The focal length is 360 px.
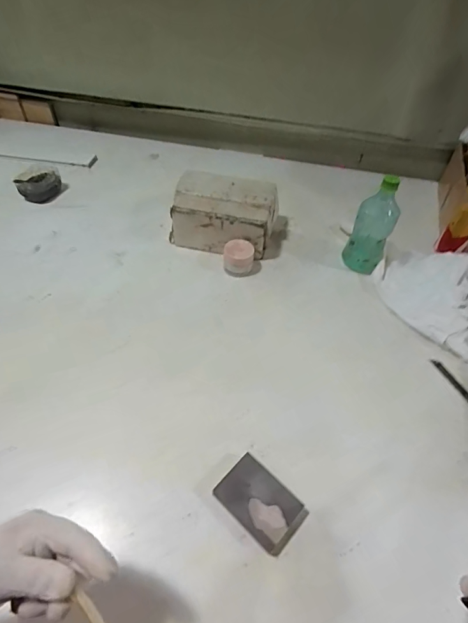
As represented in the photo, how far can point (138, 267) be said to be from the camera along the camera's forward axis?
756 mm

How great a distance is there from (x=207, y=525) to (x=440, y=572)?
289 mm

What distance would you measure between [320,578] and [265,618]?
78 millimetres

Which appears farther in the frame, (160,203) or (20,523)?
(160,203)

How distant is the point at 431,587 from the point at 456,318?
0.451m

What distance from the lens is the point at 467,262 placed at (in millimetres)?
771

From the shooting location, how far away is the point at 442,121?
1001 mm

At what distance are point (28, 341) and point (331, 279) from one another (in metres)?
0.611

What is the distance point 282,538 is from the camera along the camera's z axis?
1.490 feet

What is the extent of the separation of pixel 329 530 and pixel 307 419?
0.517 feet

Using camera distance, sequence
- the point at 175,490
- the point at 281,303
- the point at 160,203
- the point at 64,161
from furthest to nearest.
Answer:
the point at 64,161 → the point at 160,203 → the point at 281,303 → the point at 175,490

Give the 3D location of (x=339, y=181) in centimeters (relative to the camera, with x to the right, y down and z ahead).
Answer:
(33.5, -41.2, 114.2)

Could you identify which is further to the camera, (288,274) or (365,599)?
(288,274)

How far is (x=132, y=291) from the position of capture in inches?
28.31

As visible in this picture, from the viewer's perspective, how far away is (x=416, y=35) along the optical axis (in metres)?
0.903

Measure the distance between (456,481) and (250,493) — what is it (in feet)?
0.968

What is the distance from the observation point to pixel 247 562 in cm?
43.5

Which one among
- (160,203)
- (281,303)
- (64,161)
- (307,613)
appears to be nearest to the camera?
(307,613)

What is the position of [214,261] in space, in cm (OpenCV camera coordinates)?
(-4.1, -10.6, 76.3)

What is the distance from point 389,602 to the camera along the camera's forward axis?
1.367 feet

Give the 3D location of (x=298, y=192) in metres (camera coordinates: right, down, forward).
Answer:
(0.210, -0.389, 1.170)

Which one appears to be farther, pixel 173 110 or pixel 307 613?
pixel 173 110

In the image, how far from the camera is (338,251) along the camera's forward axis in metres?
0.825
